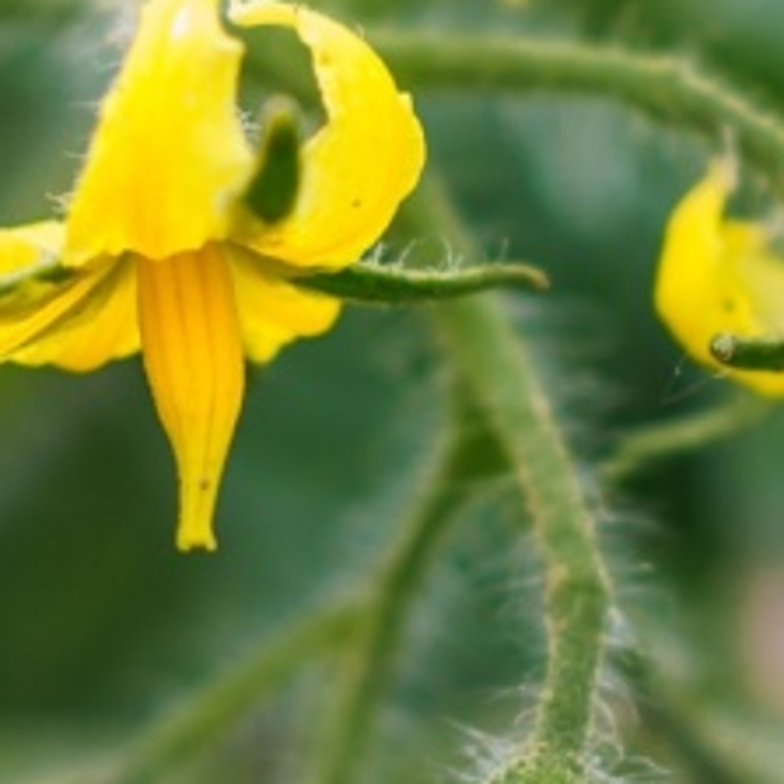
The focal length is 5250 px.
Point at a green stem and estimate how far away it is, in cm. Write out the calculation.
Pixel: (544, 502)
Endpoints: (432, 180), (593, 733)
Span in the image = √((593 - 432)² + (733 - 180)²) = 576 px
Actual span ≈ 1.9 cm
Distance from the camera = focal length × actual span / span in the image = 5250 × 1.9 / 576 = 17.3 cm
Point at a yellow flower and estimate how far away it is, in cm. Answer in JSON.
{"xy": [166, 232], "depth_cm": 15.7}
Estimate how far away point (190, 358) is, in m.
0.16
